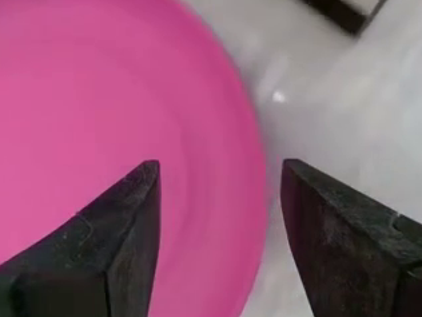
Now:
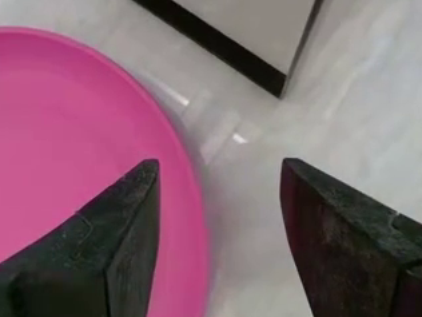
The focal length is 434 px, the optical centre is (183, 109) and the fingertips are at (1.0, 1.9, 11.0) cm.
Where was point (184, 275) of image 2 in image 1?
[238, 229]
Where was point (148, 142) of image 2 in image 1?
[206, 84]
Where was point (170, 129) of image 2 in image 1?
[232, 72]
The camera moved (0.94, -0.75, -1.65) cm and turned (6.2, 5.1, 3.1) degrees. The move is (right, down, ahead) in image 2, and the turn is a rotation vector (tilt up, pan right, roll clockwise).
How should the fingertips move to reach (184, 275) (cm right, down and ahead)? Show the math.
Same point in image 1: (238, 229)
Lens distortion: small
Corrected for the turn = (238, 229) rotated by (-6.2, -5.1, -3.1) degrees = (208, 278)
Parallax in x = 208 - 184 = 24 px
Pixels from centre = 208 - 183 = 25 px
Depth = (focal length · move right - pixels from centre · move ahead) / parallax = (434 · 0.94 - 25 · (-1.65)) / 24 = (407.96 - (-41.25)) / 24 = 449.21 / 24 = 18.7 cm
Right of the camera = (x - centre x) · depth / focal length = (184 - 183) · 18.7 / 434 = 0.0 cm
Down from the camera = (y - centre y) · depth / focal length = (275 - 109) · 18.7 / 434 = 7.2 cm
From the fingertips = (right, down, depth) - fingertips = (0.0, 7.2, 18.7) - (1.0, 1.9, 11.0) = (-1.0, 5.3, 7.7) cm
Between the fingers? no
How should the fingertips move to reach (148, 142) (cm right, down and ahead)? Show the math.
Same point in image 1: (206, 84)
Lens distortion: small
Corrected for the turn = (206, 84) rotated by (-6.2, -5.1, -3.1) degrees = (167, 131)
Parallax in x = 167 - 148 = 19 px
Pixels from centre = 167 - 183 = -16 px
Depth = (focal length · move right - pixels from centre · move ahead) / parallax = (434 · 0.94 - (-16) · (-1.65)) / 19 = (407.96 - 26.4) / 19 = 381.56 / 19 = 20.1 cm
Right of the camera = (x - centre x) · depth / focal length = (148 - 183) · 20.1 / 434 = -1.6 cm
Down from the camera = (y - centre y) · depth / focal length = (142 - 109) · 20.1 / 434 = 1.5 cm
From the fingertips = (right, down, depth) - fingertips = (-1.6, 1.5, 20.1) - (1.0, 1.9, 11.0) = (-2.6, -0.4, 9.1) cm
Between the fingers? no
